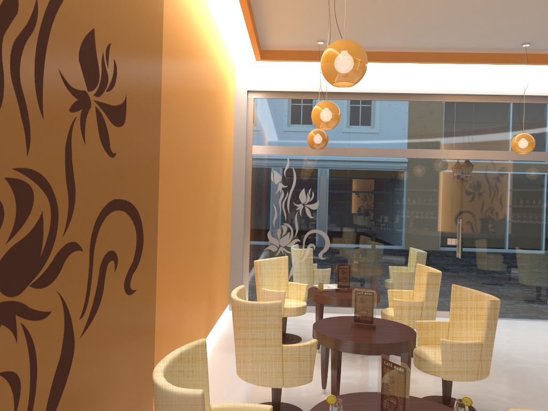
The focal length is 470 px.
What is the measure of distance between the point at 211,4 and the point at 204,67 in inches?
28.2

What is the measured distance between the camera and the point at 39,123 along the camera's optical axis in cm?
187

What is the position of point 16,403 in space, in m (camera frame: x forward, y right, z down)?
(1.77, -0.96, 0.74)

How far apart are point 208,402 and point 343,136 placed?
5.70m

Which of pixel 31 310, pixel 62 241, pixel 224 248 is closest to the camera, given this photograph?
pixel 31 310

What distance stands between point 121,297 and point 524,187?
6.70 meters

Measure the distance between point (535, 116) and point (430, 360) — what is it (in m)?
5.18

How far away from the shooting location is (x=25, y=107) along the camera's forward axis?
1.77 metres

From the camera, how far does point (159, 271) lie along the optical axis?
3608 mm

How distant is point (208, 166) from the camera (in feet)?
18.1

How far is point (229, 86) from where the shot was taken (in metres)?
6.94

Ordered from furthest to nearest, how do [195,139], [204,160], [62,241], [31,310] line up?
[204,160] → [195,139] → [62,241] → [31,310]

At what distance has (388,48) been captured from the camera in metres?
6.83

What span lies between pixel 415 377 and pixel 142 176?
3.46 metres

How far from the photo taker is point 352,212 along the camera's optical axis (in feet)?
24.7

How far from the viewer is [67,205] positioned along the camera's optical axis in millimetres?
2122

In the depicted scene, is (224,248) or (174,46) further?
(224,248)

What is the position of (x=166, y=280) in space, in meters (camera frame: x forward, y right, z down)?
(3.80, -0.86, 0.60)

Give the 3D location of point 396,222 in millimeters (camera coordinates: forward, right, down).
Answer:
(7502, 1941, 275)

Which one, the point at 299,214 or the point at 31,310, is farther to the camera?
the point at 299,214

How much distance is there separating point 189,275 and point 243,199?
2997 millimetres

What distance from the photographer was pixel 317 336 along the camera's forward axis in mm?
3942

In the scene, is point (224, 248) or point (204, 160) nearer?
point (204, 160)
